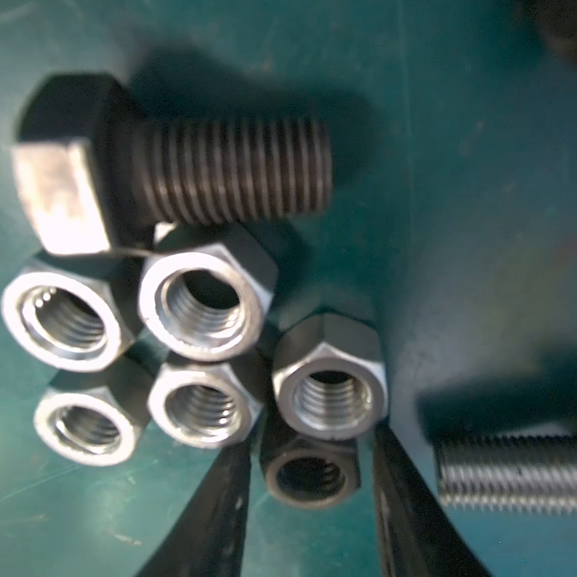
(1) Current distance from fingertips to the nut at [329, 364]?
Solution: 0.042m
